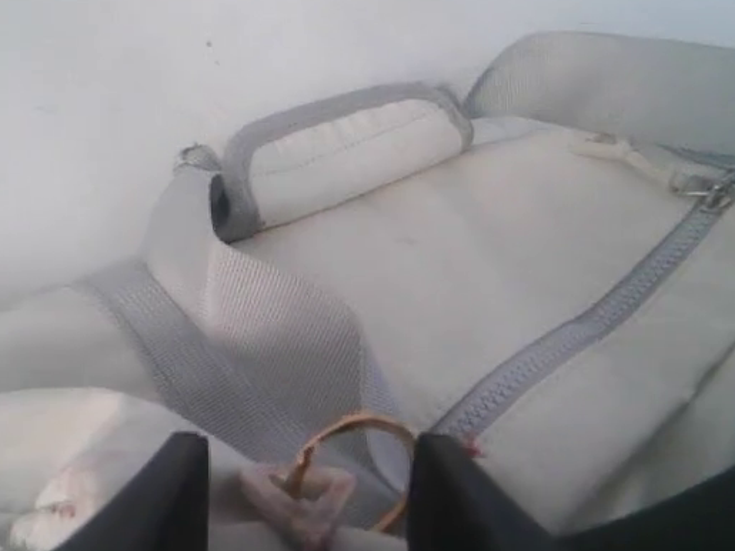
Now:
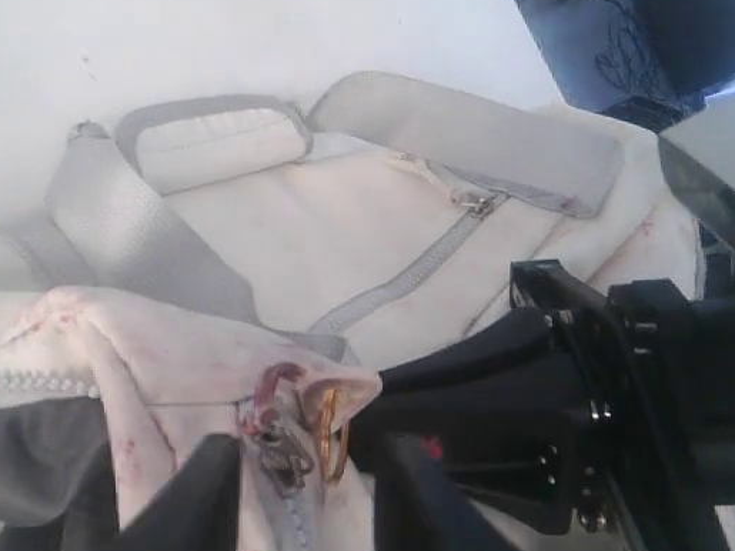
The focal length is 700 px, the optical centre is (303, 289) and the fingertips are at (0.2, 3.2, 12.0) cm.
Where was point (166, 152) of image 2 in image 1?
[287, 171]
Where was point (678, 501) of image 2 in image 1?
out of view
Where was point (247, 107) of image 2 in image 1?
[386, 101]
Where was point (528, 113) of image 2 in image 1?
out of view
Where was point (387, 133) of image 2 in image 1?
[573, 110]
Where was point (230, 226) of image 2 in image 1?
[369, 250]
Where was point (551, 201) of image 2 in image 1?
out of view
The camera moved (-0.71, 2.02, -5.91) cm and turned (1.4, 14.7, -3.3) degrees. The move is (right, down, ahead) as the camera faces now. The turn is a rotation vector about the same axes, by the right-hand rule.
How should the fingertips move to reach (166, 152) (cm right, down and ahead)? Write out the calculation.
Same point in image 1: (287, 171)
Lens distortion: small
Without the rotation = (287, 171) rotated by (-1.4, -14.7, 3.3) degrees = (109, 178)
Shift in x = 109 - 166 = -57 px
Pixels from centre = 109 - 303 = -194 px
Depth = (focal length * move right - pixels from centre * move ahead) / shift = (700 * (-0.71) - (-194) * (-5.91)) / (-57) = (-497 - 1146.54) / (-57) = -1643.54 / (-57) = 28.8 cm
Right of the camera = (x - centre x) * depth / focal length = (166 - 303) * 28.8 / 700 = -5.6 cm
Down from the camera = (y - centre y) * depth / focal length = (152 - 289) * 28.8 / 700 = -5.6 cm
From the fingertips = (right, down, depth) - fingertips = (-5.6, -5.6, 28.8) - (0.2, 3.2, 12.0) = (-5.8, -8.8, 16.8) cm
Between the fingers? no
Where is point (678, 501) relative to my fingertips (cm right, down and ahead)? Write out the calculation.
Same point in image 1: out of view, so can't triangulate
Depth: about 16.4 cm
Right of the camera = (x - centre x) * depth / focal length = (678 - 303) * 16.4 / 700 = 8.8 cm
Down from the camera = (y - centre y) * depth / focal length = (501 - 289) * 16.4 / 700 = 5.0 cm
From the fingertips = (right, down, depth) - fingertips = (8.8, 5.0, 16.4) - (0.2, 3.2, 12.0) = (8.6, 1.8, 4.4) cm
Between the fingers? no
